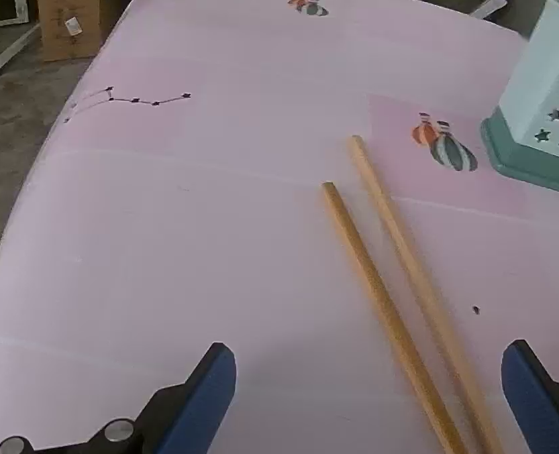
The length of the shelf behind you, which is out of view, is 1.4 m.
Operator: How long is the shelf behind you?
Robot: It is 1.4 m long.
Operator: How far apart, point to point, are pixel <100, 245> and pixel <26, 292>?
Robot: 3.8 cm or so.
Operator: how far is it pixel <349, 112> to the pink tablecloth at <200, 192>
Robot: ~10.9 cm
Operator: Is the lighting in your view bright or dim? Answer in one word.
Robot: Dim
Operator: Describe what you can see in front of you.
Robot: Two thin, tan sticks lie side by side on a pale pink surface printed with hot-air balloons and a constellation-like line of stars. A white and green object with star shapes on it stands at the right edge, and a brown cardboard box is in the background at the top left. Dark, rounded gripper parts show at the bottom and right edges.
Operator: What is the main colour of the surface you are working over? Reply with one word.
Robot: Pink
